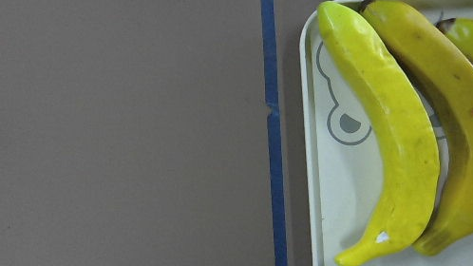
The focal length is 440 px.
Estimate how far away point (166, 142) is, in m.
0.35
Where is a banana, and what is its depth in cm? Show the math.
Location: (401, 215)
Endpoints: (374, 31), (390, 253)
Size in the image = √((390 − 374)² + (253 − 31)²) = 223 px
Physical size ≈ 16.1 cm
Depth = focal length × physical size / size in the image = 440 × 16.1 / 223 = 31.8 cm
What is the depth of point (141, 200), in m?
0.35
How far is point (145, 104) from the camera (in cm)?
35.0
